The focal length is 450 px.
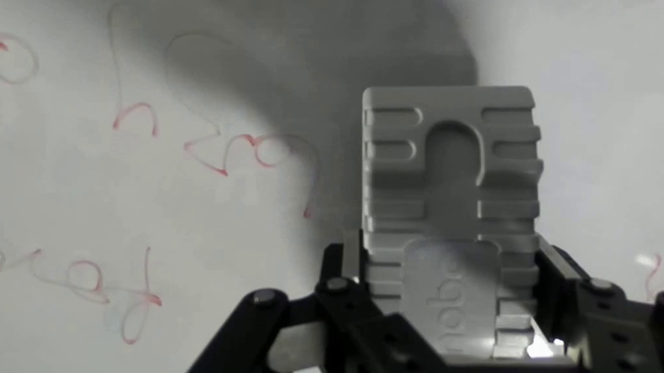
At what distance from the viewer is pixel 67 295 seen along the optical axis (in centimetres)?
23.7

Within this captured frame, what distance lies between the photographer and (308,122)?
210 mm

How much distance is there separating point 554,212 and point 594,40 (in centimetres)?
8.0

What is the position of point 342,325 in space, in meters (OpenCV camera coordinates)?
(0.002, 0.032, 0.103)

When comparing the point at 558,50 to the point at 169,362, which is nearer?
the point at 558,50

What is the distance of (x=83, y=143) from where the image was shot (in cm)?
21.7

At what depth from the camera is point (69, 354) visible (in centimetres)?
24.6

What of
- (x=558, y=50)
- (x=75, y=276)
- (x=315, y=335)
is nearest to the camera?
(x=315, y=335)

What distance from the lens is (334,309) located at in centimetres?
11.1

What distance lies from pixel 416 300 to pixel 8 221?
20.5 centimetres

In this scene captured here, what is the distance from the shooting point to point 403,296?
0.468ft

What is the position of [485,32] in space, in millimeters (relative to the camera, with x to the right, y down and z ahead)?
(68, -68, 196)

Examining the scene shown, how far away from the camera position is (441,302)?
0.142 metres

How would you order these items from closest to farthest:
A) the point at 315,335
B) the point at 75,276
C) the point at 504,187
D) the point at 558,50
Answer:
the point at 315,335 → the point at 504,187 → the point at 558,50 → the point at 75,276

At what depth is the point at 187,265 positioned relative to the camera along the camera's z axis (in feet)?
0.755

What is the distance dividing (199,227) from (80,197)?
0.058 metres

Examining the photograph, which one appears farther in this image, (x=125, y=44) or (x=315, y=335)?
(x=125, y=44)

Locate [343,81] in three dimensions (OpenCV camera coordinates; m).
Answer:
(0.006, -0.047, 0.205)

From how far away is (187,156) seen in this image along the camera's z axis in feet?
0.710

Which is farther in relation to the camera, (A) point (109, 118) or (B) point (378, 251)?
(A) point (109, 118)

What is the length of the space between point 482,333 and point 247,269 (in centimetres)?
12.7

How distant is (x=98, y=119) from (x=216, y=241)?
0.256ft

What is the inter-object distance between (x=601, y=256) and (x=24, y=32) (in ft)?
0.954
